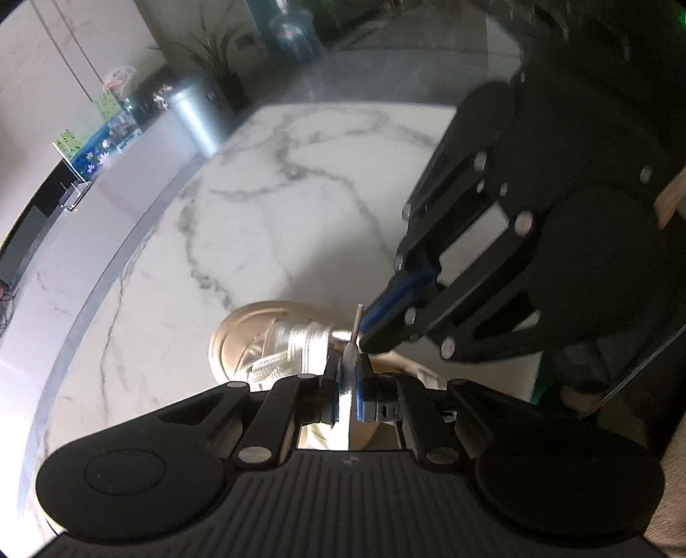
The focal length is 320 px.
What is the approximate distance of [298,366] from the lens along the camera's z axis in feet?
0.59

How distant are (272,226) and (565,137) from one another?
1.125 ft

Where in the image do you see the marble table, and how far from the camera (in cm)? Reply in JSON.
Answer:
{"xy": [300, 206], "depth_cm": 38.5}

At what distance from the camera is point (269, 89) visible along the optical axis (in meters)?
1.62

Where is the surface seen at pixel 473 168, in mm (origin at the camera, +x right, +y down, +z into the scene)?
(51, -48, 117)

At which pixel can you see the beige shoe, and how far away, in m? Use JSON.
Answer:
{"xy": [240, 339], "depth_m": 0.235}

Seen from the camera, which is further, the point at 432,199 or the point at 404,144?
the point at 404,144

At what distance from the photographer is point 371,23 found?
6.808 ft

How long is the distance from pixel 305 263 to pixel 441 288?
22.5cm

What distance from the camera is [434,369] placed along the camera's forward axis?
0.24 meters

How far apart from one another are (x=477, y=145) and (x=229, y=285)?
0.30m

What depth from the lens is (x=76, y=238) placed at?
97.5 centimetres

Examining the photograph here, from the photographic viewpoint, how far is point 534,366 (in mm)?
226

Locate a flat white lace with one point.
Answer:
(345, 389)

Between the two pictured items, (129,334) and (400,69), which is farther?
(400,69)

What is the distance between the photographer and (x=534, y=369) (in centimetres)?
22.4

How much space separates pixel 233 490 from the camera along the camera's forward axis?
0.04 metres

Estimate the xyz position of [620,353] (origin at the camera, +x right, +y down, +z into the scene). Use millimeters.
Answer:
(209, 53, 176)

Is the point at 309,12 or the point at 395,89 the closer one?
the point at 395,89

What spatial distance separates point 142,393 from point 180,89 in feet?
4.18
